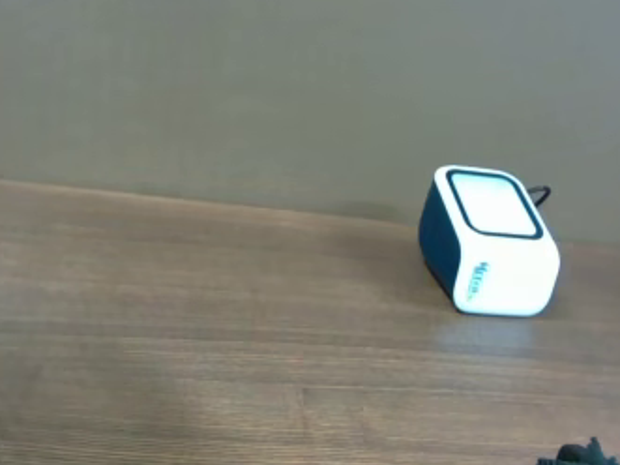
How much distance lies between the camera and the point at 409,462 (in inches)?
13.68

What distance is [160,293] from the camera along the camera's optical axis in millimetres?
450

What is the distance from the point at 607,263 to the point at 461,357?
0.306 m

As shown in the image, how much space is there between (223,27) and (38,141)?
20.7 cm

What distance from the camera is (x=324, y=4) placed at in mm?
558

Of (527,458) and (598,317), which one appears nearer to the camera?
(527,458)

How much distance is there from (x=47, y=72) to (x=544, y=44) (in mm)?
465

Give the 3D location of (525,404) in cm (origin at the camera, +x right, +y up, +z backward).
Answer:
(14.4, -11.6, -41.9)

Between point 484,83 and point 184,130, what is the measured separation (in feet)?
0.963

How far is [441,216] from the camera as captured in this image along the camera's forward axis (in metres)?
0.541

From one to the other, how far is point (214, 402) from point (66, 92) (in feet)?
1.139

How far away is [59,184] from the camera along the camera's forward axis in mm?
585

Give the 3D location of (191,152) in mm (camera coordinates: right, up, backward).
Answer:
(-118, 78, -598)

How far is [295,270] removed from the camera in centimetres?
52.2

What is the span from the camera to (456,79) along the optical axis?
0.610 metres

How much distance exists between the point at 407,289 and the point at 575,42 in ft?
0.968

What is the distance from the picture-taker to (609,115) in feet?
2.145

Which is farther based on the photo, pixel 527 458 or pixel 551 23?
pixel 551 23

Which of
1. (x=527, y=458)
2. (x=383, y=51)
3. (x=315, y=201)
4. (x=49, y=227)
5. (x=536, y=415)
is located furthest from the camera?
(x=315, y=201)

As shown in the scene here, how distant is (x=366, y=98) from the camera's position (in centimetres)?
60.3

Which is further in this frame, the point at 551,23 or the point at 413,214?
the point at 413,214

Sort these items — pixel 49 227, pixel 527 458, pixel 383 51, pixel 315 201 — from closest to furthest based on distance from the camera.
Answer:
pixel 527 458 < pixel 49 227 < pixel 383 51 < pixel 315 201

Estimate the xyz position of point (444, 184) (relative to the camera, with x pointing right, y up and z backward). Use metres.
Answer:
(0.115, 0.041, -0.545)
